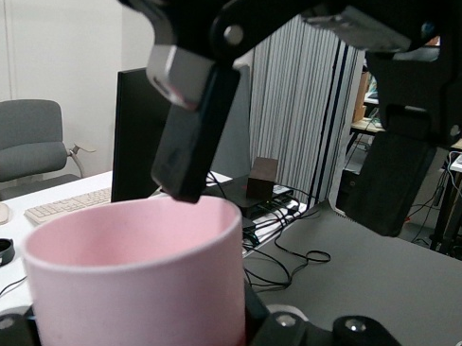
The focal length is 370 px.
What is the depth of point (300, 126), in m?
1.39
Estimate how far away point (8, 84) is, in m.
2.14
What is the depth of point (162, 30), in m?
0.11
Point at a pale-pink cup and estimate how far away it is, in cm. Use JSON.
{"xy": [135, 280], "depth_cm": 8.8}
